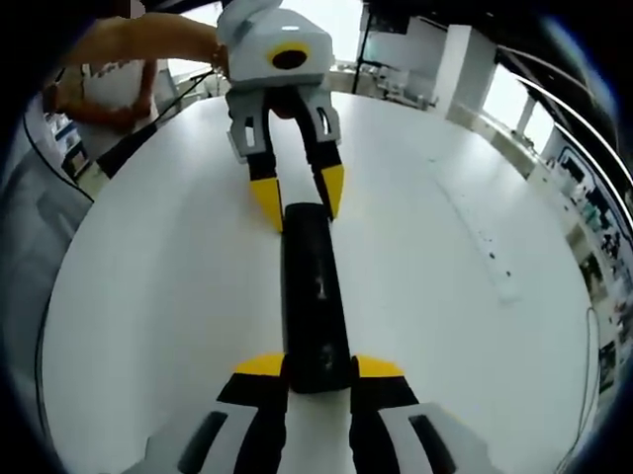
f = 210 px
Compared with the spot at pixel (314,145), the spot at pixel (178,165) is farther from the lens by 3 inches.
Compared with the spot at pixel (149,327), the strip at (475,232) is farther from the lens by 4 inches.
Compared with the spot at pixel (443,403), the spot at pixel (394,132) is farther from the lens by 10 inches.
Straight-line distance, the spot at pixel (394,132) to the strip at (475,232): 11 inches.
